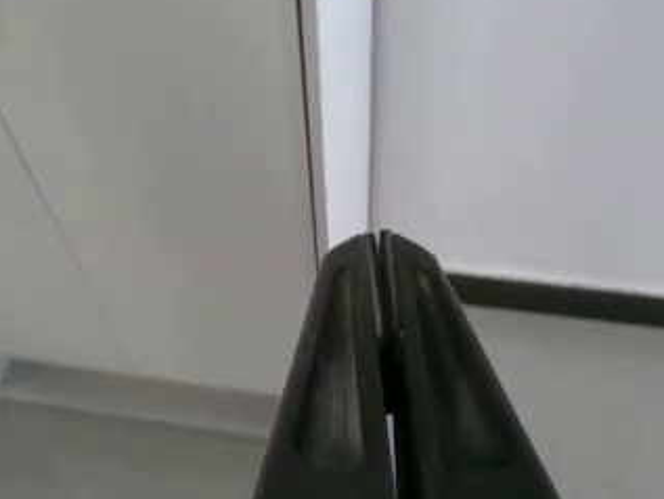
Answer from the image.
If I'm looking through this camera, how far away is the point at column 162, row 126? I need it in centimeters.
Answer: 64.4
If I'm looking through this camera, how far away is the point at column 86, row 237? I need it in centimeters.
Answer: 79.7
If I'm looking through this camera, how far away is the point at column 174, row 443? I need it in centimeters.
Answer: 102.1
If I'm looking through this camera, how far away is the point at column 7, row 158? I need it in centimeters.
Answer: 71.1
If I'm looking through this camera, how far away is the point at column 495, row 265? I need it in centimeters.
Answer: 106.5
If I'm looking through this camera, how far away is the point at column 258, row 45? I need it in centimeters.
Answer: 56.1
